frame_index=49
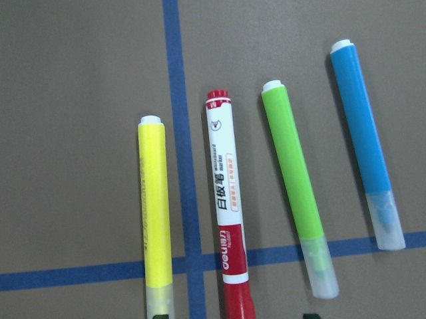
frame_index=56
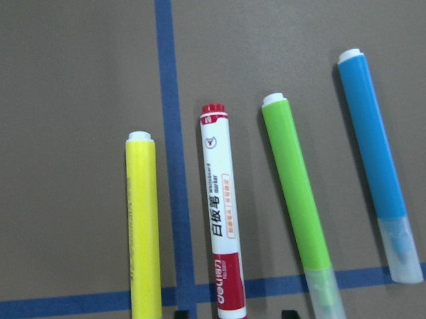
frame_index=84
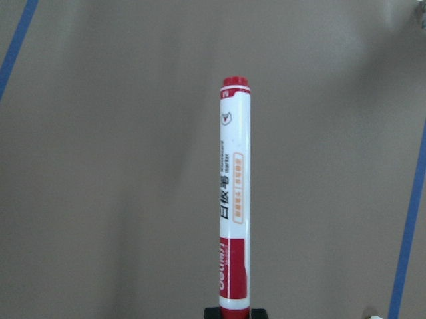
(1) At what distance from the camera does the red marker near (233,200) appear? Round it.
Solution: Around 5in.
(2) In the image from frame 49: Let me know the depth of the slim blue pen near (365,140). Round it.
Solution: Around 7in.
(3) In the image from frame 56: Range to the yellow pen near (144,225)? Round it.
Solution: Around 6in.
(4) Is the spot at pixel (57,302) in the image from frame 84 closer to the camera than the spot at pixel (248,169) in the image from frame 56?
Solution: No.
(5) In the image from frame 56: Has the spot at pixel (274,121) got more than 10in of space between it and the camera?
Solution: No.
